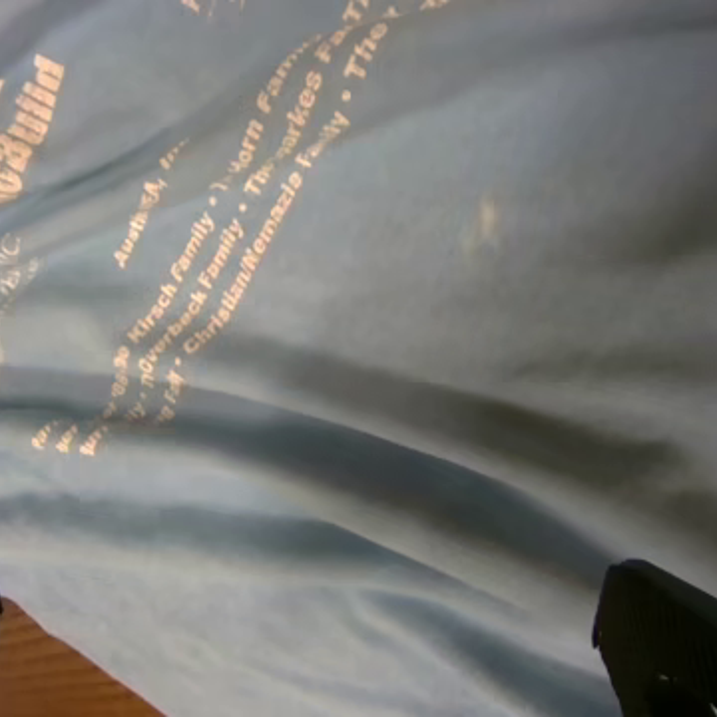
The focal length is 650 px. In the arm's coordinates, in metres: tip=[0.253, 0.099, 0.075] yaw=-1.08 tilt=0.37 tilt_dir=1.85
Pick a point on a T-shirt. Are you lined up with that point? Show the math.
T-shirt: pixel (313, 317)
Spot straight below the gripper: (414, 383)
Offset right in the image ≈ -0.028 m
Offset up in the image ≈ 0.015 m
Image right, in the arm's axes = (cos(yaw), sin(yaw)) = (cos(-1.08), sin(-1.08)) = (0.471, -0.882)
Image up, in the arm's axes = (-sin(yaw), cos(yaw)) = (0.882, 0.471)
Move = offset right · image right + offset up · image up = -0.028 · (0.471, -0.882) + 0.015 · (0.882, 0.471) = (0.000, 0.032) m
Goal = tip + move = (0.253, 0.099) + (0.000, 0.032) = (0.253, 0.131) m
Length of the move = √(0.000² + 0.032²) = 0.032 m
Lined up (within 0.02 m)? 0.032 ≥ 0.02, so no
